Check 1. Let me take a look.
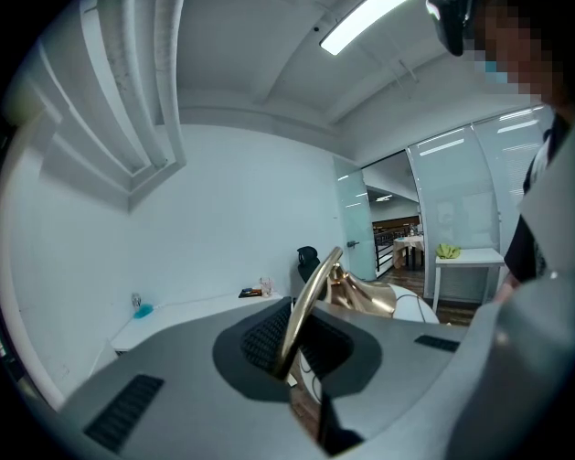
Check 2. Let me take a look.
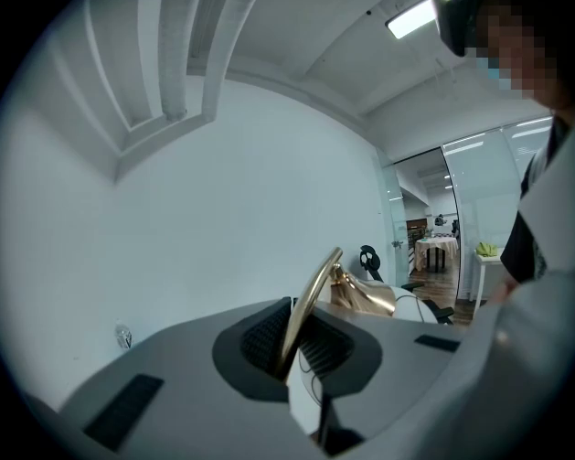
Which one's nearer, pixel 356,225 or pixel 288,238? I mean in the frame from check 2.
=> pixel 288,238
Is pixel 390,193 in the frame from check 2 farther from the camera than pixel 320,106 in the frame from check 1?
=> no
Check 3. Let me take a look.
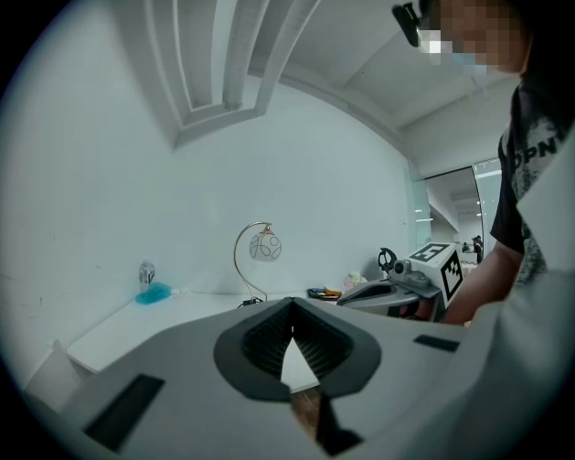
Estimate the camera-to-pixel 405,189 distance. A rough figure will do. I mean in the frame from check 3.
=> 1.5 meters
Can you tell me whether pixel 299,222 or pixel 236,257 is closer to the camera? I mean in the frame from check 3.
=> pixel 236,257
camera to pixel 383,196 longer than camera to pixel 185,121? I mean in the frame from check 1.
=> yes
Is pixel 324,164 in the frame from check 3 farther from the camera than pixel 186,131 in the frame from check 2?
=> yes
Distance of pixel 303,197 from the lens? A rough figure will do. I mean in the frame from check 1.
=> 1.6 meters
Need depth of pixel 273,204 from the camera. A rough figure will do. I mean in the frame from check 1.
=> 1.4 meters
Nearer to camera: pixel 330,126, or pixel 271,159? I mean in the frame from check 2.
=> pixel 271,159
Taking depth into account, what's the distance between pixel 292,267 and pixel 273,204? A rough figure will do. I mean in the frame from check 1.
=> 0.7 meters
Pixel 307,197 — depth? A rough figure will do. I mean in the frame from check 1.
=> 1.7 meters
